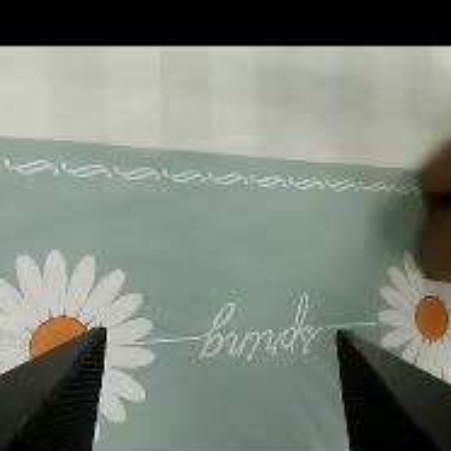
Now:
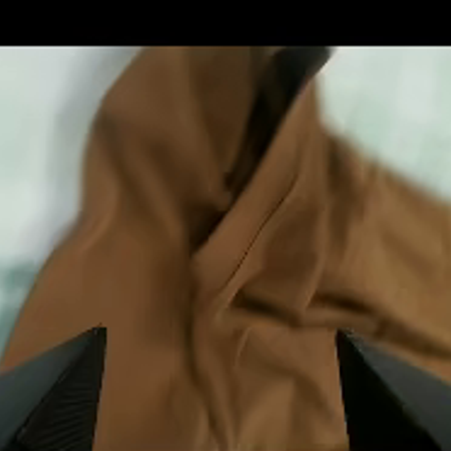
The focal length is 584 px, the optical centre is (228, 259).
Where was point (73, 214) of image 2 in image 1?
out of view
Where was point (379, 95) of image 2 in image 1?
out of view
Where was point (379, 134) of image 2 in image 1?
out of view
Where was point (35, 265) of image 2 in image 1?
out of view
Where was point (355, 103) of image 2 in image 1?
out of view
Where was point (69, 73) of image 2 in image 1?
out of view
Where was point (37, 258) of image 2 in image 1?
out of view
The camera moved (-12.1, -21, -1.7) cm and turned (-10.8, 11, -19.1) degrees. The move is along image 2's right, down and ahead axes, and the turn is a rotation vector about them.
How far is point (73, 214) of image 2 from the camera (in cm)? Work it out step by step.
In image 1: out of view, so can't triangulate
Depth ≈ 28.0 cm
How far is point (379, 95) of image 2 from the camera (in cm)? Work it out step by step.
In image 1: out of view, so can't triangulate
Depth ≈ 39.3 cm
